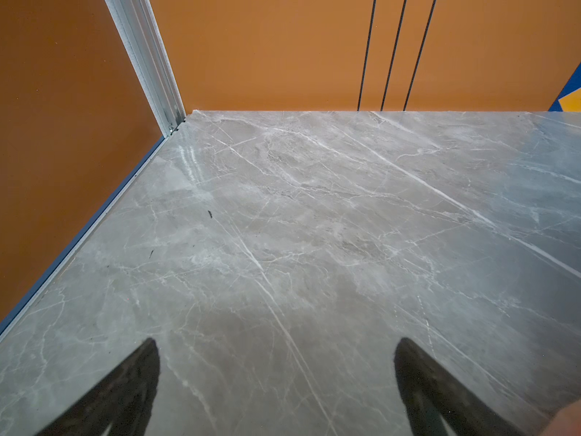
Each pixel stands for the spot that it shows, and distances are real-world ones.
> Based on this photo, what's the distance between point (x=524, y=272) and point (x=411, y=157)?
Around 15.5 centimeters.
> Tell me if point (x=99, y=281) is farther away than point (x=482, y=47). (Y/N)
N.
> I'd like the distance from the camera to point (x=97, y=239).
Around 24.2 centimeters.
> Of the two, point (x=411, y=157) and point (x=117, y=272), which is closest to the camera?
Point (x=117, y=272).
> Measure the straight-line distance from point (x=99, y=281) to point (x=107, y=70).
Around 28.2 centimeters.
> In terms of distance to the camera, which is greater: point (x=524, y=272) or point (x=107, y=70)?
Point (x=107, y=70).
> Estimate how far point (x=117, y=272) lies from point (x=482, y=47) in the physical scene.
Around 51.2 centimeters.
